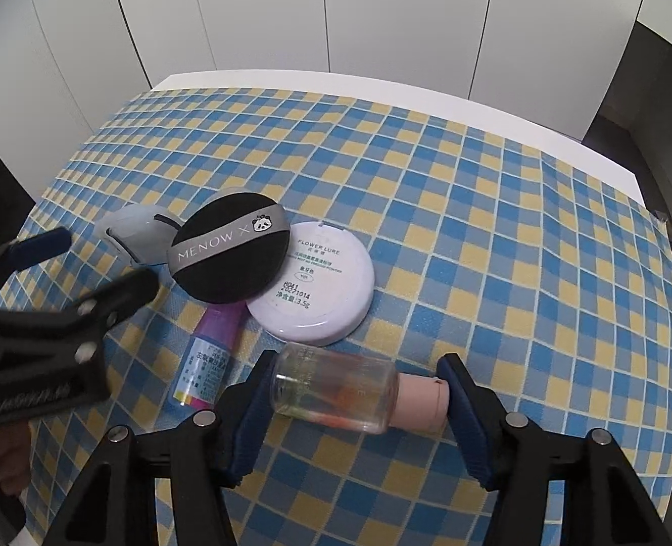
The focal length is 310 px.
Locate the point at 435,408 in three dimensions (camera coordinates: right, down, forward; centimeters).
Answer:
(3.3, 4.5, 9.3)

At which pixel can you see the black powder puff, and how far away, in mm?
(230, 252), 118 mm

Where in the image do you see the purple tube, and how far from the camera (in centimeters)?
(212, 358), 11.3 centimeters

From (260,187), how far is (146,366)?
0.390 feet

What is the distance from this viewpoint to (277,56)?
2.888 feet

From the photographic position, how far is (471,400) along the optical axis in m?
0.081

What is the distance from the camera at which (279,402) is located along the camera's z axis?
0.102m

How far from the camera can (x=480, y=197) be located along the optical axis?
16.3 cm

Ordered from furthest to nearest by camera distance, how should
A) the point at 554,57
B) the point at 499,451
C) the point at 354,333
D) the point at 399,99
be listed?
the point at 554,57, the point at 399,99, the point at 354,333, the point at 499,451

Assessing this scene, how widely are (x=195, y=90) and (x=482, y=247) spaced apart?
12.19 inches

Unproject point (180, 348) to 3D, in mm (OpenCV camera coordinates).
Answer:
(-74, 35, 132)

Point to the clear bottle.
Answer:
(336, 396)

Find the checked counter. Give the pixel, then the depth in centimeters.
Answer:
(508, 242), 14.7 centimeters

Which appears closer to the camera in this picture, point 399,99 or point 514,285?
point 514,285

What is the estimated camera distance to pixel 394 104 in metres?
0.214

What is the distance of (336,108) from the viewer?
0.214m

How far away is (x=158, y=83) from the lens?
1.054 m

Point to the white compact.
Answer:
(316, 288)

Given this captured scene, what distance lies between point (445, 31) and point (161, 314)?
96.2 centimetres

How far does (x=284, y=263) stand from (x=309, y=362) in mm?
44

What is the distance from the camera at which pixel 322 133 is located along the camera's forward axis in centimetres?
19.9

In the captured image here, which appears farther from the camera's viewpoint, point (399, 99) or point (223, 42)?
point (223, 42)
